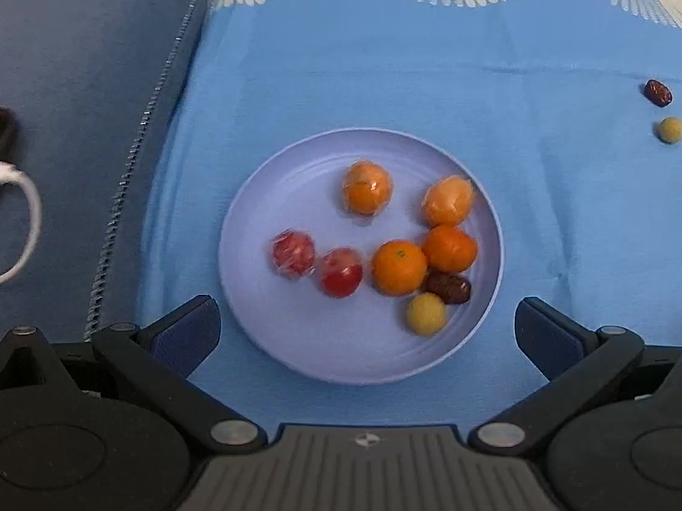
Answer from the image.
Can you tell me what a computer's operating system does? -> It manages the hardware and lets other programs run.
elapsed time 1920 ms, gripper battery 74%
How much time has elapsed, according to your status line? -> 1920 ms
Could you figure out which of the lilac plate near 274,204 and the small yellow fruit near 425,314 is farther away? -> the lilac plate
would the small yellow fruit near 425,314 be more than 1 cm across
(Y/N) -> Y
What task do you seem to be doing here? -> Moving small fruits to or from a plate
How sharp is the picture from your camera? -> Fairly clear, slightly soft
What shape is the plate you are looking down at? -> Round
